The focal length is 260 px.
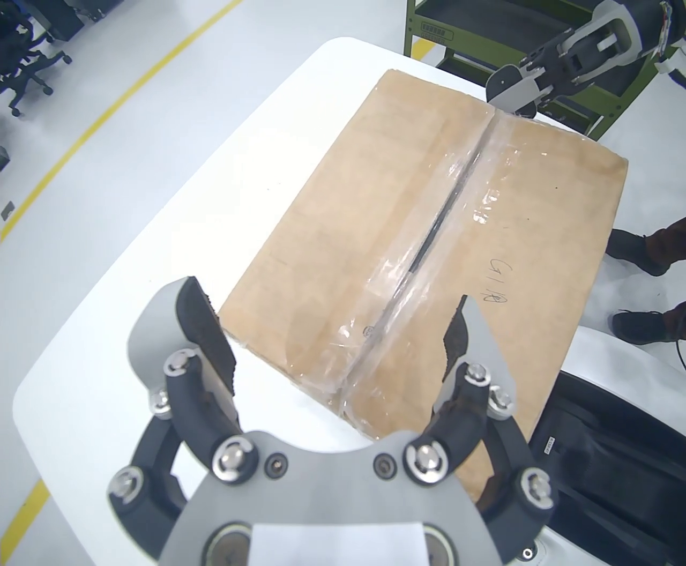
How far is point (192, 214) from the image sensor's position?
0.454 m

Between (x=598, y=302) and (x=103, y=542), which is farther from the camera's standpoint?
(x=598, y=302)

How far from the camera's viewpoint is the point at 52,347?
0.430 meters

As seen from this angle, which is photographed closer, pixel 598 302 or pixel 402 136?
pixel 402 136

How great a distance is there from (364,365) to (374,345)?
1.6 centimetres

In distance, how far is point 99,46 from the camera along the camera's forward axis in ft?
6.258

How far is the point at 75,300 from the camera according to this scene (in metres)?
1.209

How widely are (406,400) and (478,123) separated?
9.76 inches

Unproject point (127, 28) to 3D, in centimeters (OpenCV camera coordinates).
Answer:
(-175.6, -219.3, 191.8)

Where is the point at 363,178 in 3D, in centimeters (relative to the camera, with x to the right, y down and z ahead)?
(2.8, -9.7, 23.1)

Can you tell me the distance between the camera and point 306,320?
7.98 inches

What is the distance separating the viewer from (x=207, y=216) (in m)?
0.448

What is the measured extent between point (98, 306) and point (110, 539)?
36.4 cm

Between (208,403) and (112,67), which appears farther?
(112,67)

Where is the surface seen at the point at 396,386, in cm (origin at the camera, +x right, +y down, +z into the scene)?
(4.5, 7.2, 18.0)

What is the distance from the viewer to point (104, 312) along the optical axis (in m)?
0.431

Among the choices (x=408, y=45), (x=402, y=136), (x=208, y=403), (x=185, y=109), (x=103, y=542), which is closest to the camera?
(x=208, y=403)

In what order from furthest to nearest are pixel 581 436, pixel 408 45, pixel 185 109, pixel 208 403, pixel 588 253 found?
1. pixel 185 109
2. pixel 408 45
3. pixel 581 436
4. pixel 588 253
5. pixel 208 403

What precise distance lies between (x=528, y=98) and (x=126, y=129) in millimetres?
2123

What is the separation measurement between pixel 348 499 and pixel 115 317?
20.83 inches

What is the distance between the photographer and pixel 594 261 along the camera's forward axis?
17.9cm

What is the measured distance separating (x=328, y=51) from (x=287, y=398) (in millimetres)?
659

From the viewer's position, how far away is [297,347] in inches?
7.79
